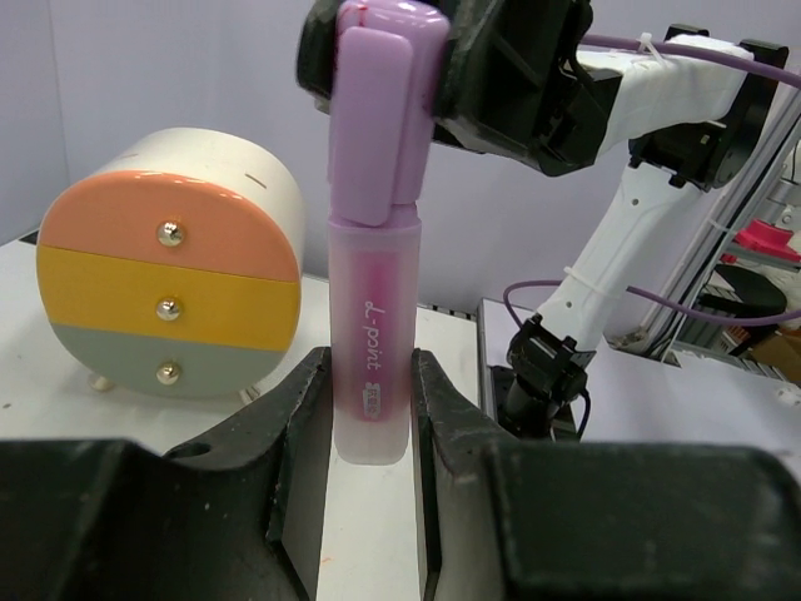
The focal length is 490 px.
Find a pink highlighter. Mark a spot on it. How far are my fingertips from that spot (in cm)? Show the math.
Where the fingertips would meet: at (373, 360), depth ~ 14.9 cm
Pink highlighter: at (391, 40), depth ~ 9.5 cm
Forward = object depth - fingertip depth = 9.5 - 14.9 = -5.4 cm
Right of the fingertips ~ 0.5 cm
Down from the fingertips ~ -6.8 cm
Total distance = sqrt(forward**2 + right**2 + down**2) = sqrt((-5.4)**2 + 0.5**2 + (-6.8)**2) = 8.7 cm
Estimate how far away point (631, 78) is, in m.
0.311
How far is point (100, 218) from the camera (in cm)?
40.2
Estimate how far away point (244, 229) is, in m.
0.421
